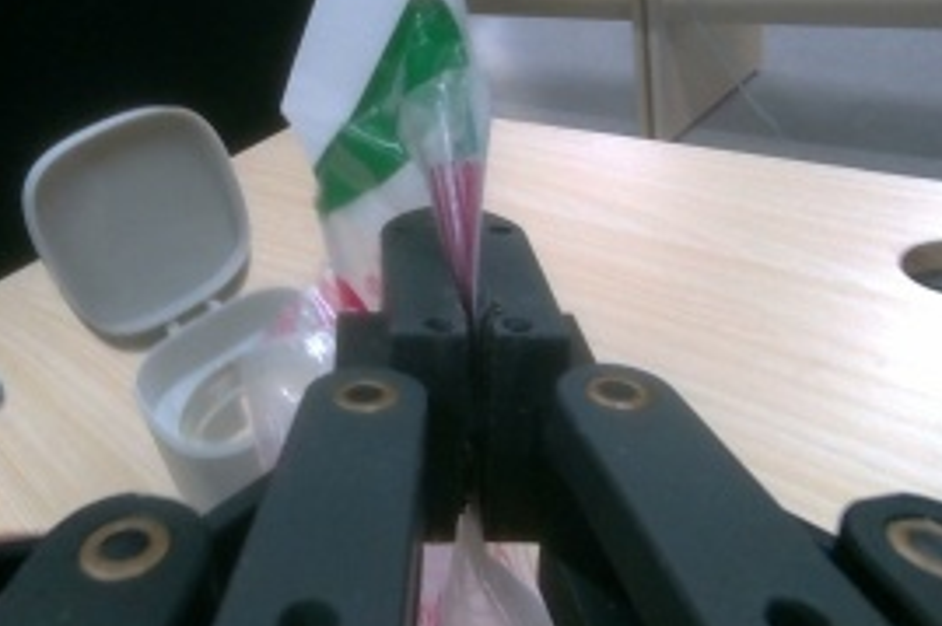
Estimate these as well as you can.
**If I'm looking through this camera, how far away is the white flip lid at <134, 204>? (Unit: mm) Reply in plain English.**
From where the picture was taken, the white flip lid at <134, 204> is about 270 mm away.

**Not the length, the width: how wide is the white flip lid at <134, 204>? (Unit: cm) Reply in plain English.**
To grasp the white flip lid at <134, 204>, the gripper must open about 7.4 cm.

